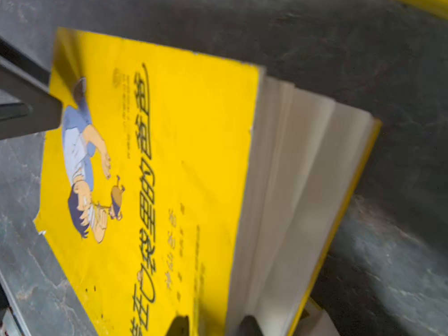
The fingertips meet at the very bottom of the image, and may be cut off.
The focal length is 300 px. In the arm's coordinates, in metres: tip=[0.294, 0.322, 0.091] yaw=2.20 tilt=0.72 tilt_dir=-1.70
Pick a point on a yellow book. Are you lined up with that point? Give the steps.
Yellow book: pixel (203, 164)
Spot straight below the gripper: (208, 333)
Error right in the picture ≈ 0.001 m
Error up in the picture ≈ 0.050 m
Picture right, in the arm's axes = (cos(yaw), sin(yaw)) = (cos(2.20), sin(2.20)) = (-0.589, 0.808)
Picture up, in the arm's axes = (-sin(yaw), cos(yaw)) = (-0.808, -0.589)
Move = error right × picture right + error up × picture up = 0.001 × (-0.589, 0.808) + 0.050 × (-0.808, -0.589) = (-0.041, -0.029) m
New position = tip + move = (0.294, 0.322) + (-0.041, -0.029) = (0.253, 0.293) m
Length of the move = √((-0.041)² + (-0.029)²) = 0.050 m
Lined up (within 0.02 m)? 0.050 ≥ 0.02, so no
